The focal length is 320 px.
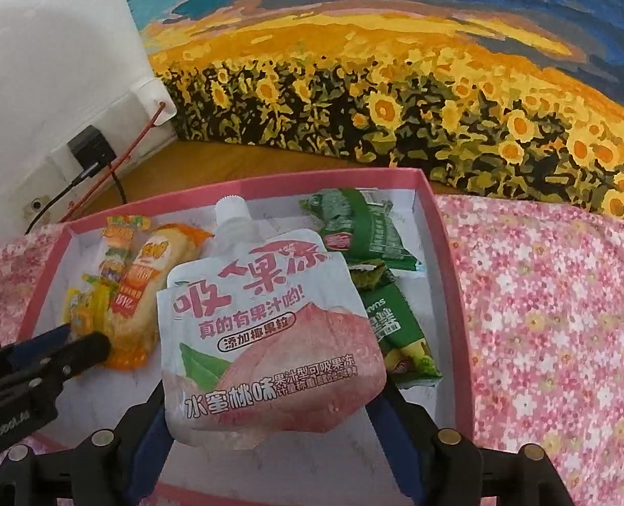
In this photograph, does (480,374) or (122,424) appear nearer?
(122,424)

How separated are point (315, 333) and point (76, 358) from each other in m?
0.14

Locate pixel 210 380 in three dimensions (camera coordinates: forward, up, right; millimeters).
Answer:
(83, -37, -29)

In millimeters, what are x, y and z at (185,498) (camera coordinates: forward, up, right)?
(93, -101, -51)

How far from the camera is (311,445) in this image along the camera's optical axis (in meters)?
0.12

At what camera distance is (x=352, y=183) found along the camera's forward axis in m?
0.18

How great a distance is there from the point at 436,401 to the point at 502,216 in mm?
127

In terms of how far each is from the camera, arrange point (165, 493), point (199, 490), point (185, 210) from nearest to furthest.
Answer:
1. point (165, 493)
2. point (199, 490)
3. point (185, 210)

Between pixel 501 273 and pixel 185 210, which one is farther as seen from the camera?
pixel 185 210

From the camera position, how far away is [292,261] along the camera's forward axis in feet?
0.35

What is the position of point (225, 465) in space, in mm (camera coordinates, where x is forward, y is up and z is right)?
(122, -101, -40)

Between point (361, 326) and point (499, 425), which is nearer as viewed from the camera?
point (361, 326)

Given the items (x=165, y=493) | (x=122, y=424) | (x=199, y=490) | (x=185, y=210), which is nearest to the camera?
(x=122, y=424)

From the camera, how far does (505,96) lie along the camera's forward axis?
164 millimetres

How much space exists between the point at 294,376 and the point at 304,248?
0.150 ft

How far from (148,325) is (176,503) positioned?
10.0 centimetres

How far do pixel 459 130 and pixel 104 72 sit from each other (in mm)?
373

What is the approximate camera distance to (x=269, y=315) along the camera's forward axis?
96mm

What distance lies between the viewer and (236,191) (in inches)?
7.70

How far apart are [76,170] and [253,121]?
0.23 m

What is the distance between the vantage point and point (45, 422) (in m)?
0.08

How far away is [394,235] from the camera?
5.78 inches

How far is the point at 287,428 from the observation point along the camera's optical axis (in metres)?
0.09
